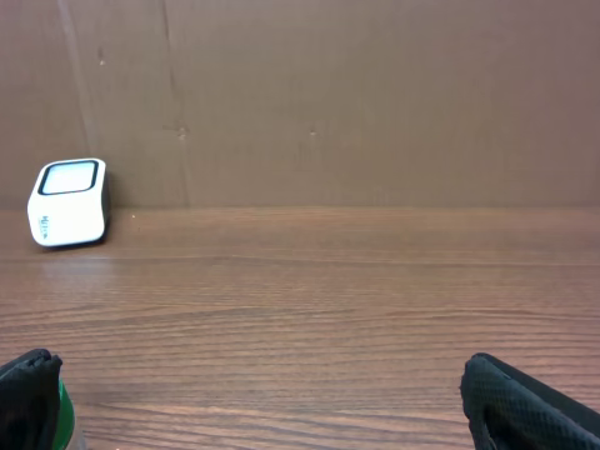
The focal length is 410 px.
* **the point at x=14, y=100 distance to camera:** 56 cm
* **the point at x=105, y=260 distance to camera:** 48 cm
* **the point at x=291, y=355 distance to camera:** 35 cm
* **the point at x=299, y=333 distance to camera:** 37 cm
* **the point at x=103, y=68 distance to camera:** 54 cm
